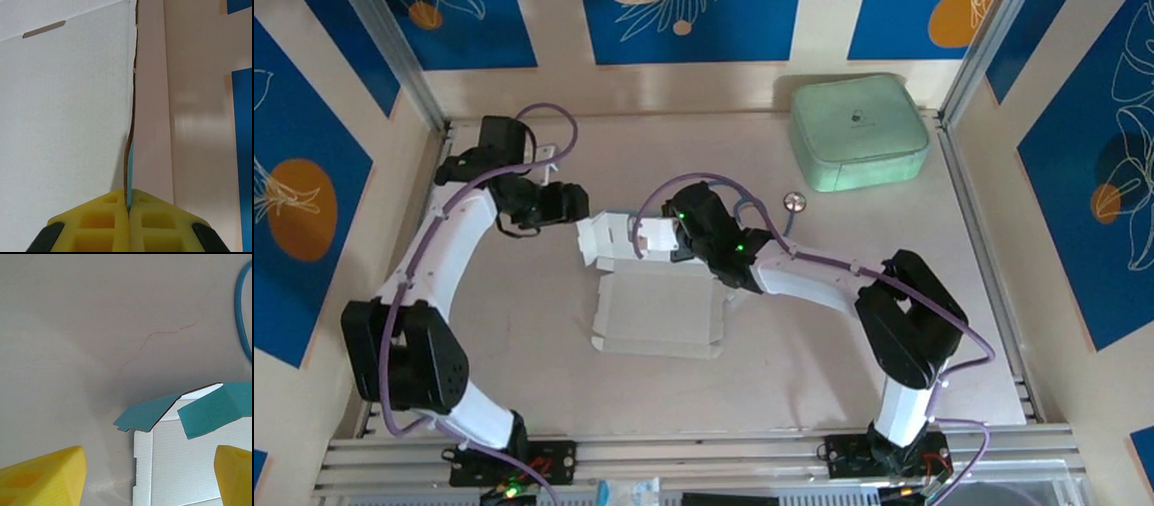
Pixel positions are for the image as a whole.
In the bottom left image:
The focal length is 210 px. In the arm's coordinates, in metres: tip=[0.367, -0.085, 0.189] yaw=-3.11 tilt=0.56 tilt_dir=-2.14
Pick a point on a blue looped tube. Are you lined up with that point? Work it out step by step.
Blue looped tube: pixel (241, 330)
Going straight down, the gripper lands at: (104, 409)
Error right in the picture ~ 0.203 m
Error up in the picture ~ 0.108 m
Picture right, in the arm's axes = (cos(yaw), sin(yaw)) = (cos(-3.11), sin(-3.11)) = (-1.000, -0.032)
Picture up, in the arm's axes = (-sin(yaw), cos(yaw)) = (0.032, -1.000)
Move = error right * picture right + error up * picture up = 0.203 * (-1.000, -0.032) + 0.108 * (0.032, -1.000) = (-0.200, -0.114) m
Goal = tip + move = (0.367, -0.085) + (-0.200, -0.114) = (0.167, -0.199) m
Distance to move = sqrt((-0.200)**2 + (-0.114)**2) = 0.230 m
Lined up (within 0.02 m)? 0.230 >= 0.02, so no
